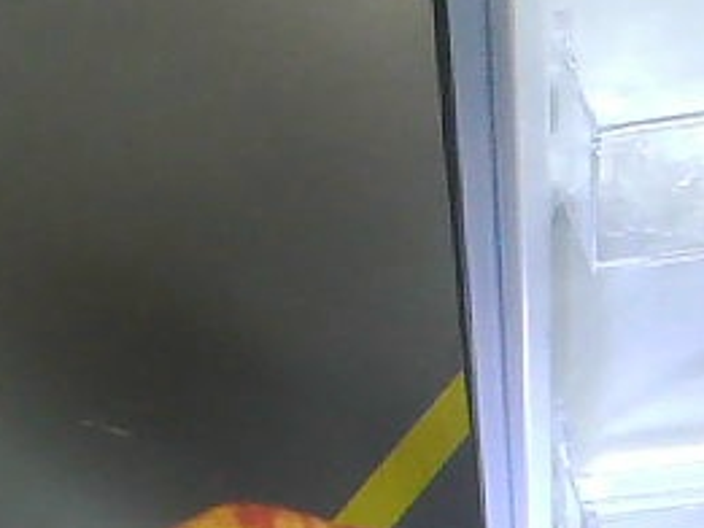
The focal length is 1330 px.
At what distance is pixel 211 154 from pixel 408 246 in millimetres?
321

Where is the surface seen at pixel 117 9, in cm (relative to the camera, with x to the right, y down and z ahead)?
(-34.7, -37.7, 199.0)

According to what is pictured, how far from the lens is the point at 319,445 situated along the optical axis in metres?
1.38

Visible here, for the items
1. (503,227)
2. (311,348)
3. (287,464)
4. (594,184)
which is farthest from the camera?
(311,348)

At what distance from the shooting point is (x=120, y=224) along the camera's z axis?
1.66 meters

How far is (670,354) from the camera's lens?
2.434ft

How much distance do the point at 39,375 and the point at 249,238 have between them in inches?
11.85

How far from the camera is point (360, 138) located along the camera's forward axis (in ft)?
5.63

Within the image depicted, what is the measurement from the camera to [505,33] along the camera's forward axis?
55.3 cm

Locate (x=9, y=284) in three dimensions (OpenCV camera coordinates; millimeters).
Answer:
(-414, 25, 1608)

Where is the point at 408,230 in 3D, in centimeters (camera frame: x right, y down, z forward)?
(6.7, -4.0, 158.8)

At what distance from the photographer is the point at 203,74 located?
1854 mm

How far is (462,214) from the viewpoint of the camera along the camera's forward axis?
2.167ft

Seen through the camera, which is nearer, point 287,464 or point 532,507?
point 532,507

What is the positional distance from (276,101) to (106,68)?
0.891 ft

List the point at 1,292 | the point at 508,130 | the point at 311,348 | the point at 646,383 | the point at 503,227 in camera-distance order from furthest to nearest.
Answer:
the point at 1,292 > the point at 311,348 > the point at 646,383 > the point at 503,227 > the point at 508,130

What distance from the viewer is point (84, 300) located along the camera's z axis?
5.165 ft

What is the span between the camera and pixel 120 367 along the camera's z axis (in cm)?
149.2

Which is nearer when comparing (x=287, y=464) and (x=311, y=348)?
(x=287, y=464)

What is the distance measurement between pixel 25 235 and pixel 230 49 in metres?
0.42

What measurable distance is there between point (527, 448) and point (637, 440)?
0.08 metres

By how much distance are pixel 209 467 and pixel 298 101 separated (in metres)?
0.60

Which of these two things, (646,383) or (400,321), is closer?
(646,383)
